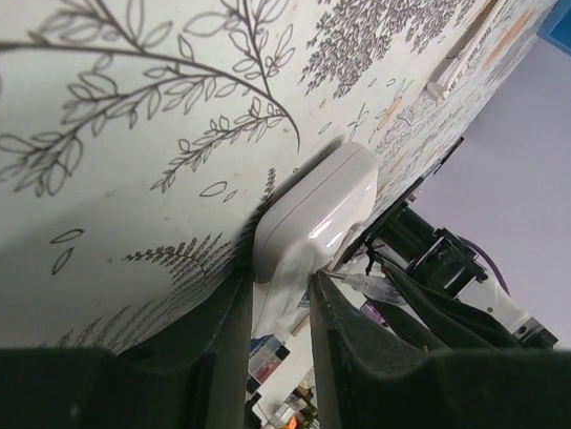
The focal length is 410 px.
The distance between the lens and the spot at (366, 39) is 10 cm.
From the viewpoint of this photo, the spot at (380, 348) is 8 cm away.
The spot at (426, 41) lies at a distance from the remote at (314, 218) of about 7 cm.
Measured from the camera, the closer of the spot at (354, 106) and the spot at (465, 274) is the spot at (354, 106).
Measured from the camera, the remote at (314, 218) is 12 cm away.
